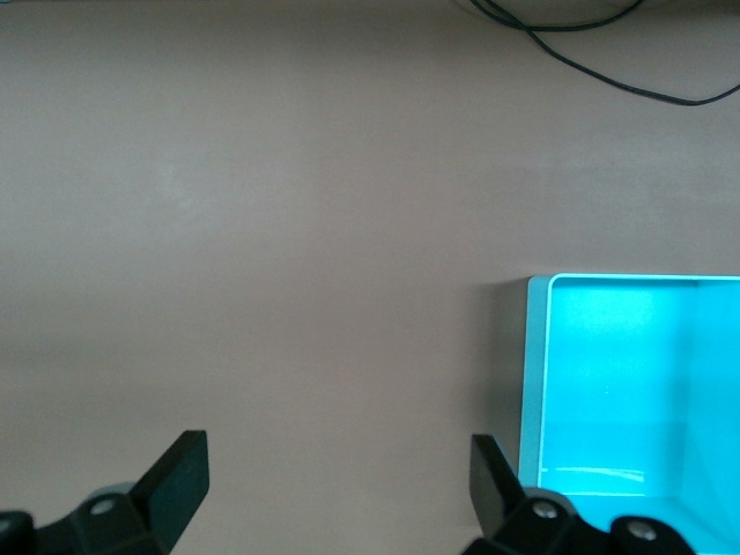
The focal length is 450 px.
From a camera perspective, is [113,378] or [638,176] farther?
[113,378]

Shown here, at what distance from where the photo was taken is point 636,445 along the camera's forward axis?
0.599m

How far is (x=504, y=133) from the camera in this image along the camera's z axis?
0.570 m

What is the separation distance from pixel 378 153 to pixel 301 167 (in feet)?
0.334

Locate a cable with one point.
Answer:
(585, 69)

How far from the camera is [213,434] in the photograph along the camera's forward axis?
2.017 feet

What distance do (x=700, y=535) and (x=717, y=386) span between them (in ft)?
0.596

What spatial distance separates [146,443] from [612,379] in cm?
64.3

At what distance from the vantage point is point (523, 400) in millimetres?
585

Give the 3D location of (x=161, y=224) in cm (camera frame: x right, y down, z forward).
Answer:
(-28.1, -7.2, 59.2)

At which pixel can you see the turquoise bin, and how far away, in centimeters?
[534, 382], 53.6 centimeters

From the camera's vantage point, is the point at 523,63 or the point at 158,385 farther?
the point at 158,385

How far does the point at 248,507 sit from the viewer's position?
623 mm

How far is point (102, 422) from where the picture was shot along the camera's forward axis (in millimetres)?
618

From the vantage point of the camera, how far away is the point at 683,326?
585 mm

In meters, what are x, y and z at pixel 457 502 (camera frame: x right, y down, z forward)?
(0.117, 0.309, 0.615)

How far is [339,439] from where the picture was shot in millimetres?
611

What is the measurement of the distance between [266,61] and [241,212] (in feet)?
0.639
